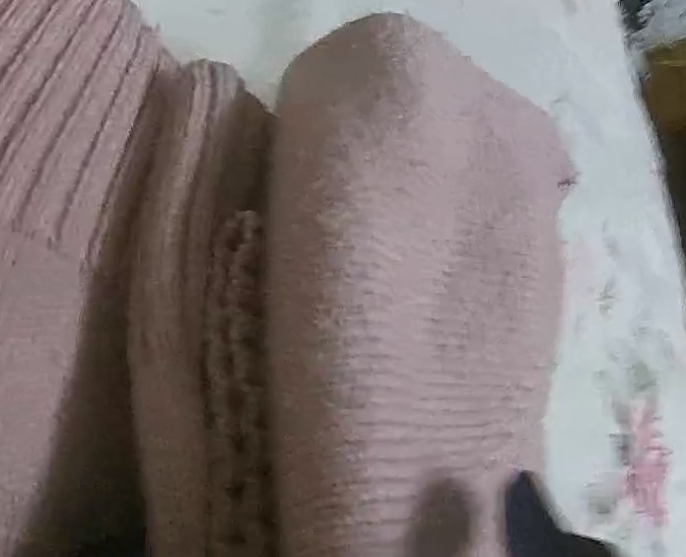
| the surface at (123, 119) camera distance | 14 cm |
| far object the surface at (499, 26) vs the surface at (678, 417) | The surface at (678, 417) |
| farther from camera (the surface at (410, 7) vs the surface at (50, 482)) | The surface at (410, 7) |
